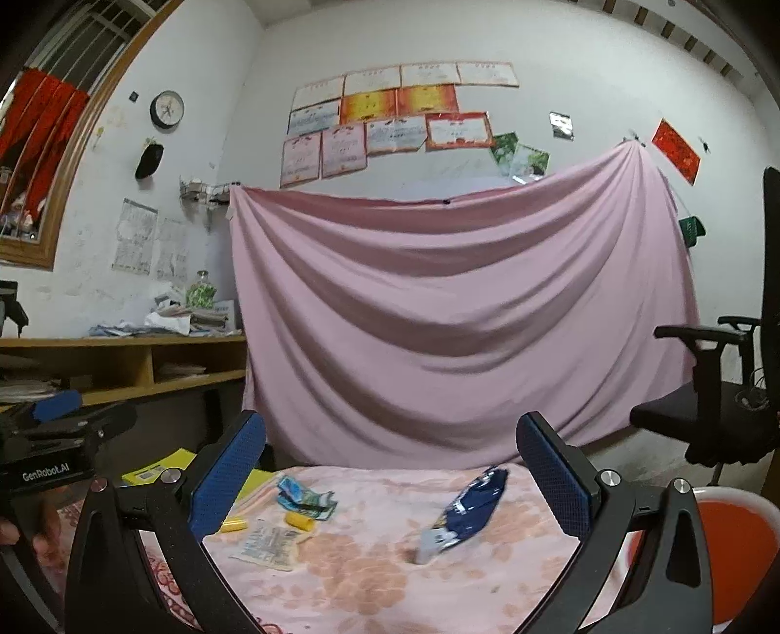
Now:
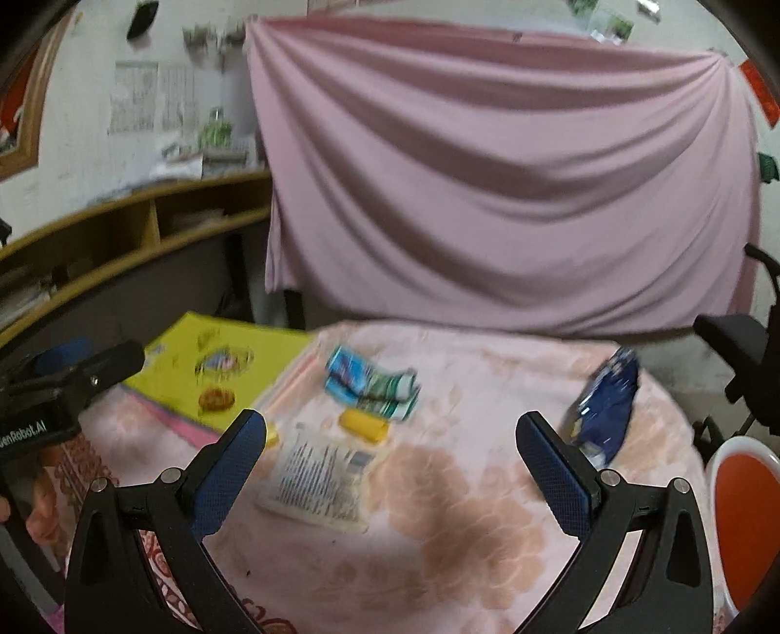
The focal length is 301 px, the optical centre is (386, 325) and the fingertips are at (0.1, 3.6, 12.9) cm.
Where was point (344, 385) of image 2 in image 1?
[288, 499]
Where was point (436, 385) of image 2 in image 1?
[349, 501]
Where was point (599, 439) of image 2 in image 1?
[461, 528]
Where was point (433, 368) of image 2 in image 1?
[347, 491]
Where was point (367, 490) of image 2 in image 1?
[296, 550]
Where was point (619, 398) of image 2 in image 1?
[490, 498]
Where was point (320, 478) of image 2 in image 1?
[269, 544]
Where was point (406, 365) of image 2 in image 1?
[329, 489]
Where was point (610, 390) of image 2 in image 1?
[479, 494]
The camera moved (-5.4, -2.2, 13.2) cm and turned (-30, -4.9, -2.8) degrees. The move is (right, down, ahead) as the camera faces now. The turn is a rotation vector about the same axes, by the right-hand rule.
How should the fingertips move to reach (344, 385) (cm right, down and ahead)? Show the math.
Same point in image 1: (288, 499)
Lens distortion: too large to triangulate
Depth ≈ 20.3 cm
Right of the camera ≈ -2.9 cm
Down from the camera ≈ 4.2 cm
From the fingertips = (right, down, depth) − fingertips = (-2.9, 4.2, 20.3) − (0.1, 3.6, 12.9) = (-3.0, 0.6, 7.4) cm
Between the fingers? no
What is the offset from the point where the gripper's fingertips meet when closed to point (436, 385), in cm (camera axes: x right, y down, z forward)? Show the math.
Same point in image 1: (349, 501)
Lens distortion: too large to triangulate
Depth ≈ 21.2 cm
Right of the camera ≈ 3.6 cm
Down from the camera ≈ 4.4 cm
From the fingertips = (right, down, depth) − fingertips = (3.6, 4.4, 21.2) − (0.1, 3.6, 12.9) = (3.5, 0.8, 8.3) cm
Between the fingers? no
